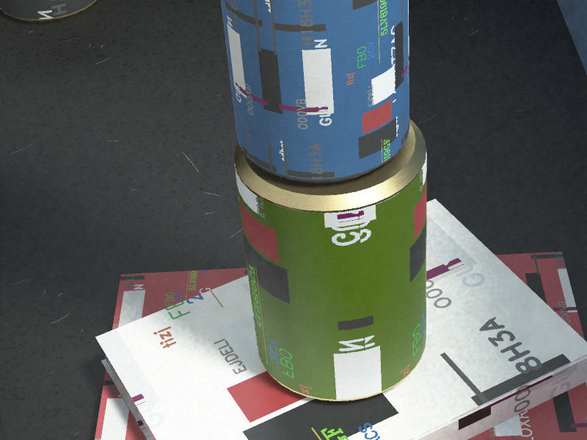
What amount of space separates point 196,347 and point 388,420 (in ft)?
0.31

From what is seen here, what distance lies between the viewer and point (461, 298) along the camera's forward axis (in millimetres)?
555

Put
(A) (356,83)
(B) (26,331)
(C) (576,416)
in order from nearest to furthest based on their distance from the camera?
(A) (356,83) → (C) (576,416) → (B) (26,331)

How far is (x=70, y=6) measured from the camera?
32.35 inches

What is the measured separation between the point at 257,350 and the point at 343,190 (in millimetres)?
115

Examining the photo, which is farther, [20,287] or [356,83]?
[20,287]

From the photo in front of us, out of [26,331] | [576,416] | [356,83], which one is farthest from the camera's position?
[26,331]

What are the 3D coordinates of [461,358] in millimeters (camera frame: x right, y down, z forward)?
(73, 60, 526)

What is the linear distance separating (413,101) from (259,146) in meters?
0.30

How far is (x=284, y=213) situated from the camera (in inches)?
17.65

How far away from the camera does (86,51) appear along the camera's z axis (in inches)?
31.29

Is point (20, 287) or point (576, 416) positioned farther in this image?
point (20, 287)

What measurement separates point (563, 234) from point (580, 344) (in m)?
0.11

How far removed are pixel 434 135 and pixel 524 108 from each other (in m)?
0.06

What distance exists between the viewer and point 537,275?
0.59 meters

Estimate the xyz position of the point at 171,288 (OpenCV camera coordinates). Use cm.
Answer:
(-6.0, 3.4, 59.8)

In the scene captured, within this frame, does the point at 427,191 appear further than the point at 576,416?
Yes

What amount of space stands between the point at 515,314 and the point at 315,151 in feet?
0.52

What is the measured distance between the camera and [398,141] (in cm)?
45.0

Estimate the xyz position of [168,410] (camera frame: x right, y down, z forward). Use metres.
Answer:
(-0.053, 0.080, 0.515)

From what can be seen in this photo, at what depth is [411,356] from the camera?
510 mm

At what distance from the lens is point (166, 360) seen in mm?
537

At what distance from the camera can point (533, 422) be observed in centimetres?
51.7
